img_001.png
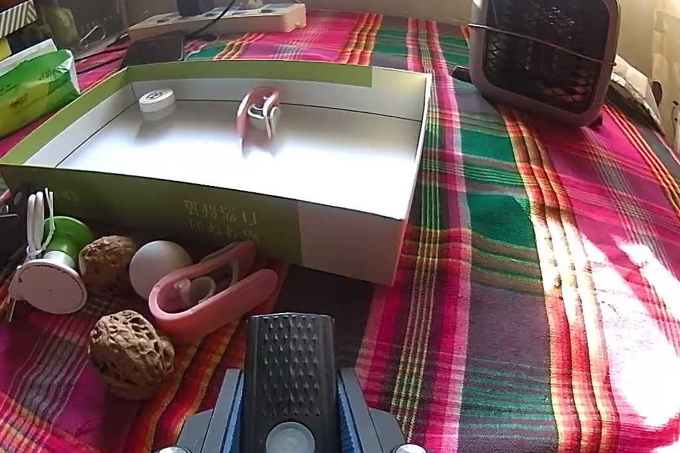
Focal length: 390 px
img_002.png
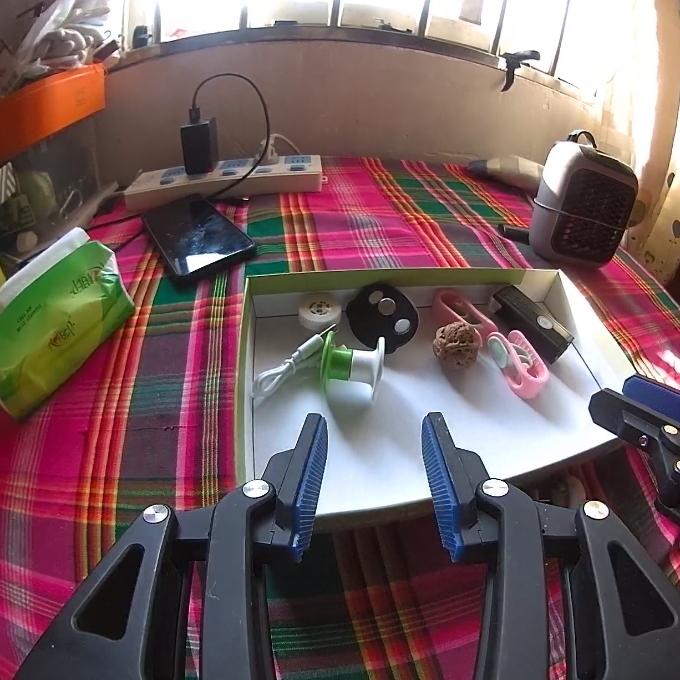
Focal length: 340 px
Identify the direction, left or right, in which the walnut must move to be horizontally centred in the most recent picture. left
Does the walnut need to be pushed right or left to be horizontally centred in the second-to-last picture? right
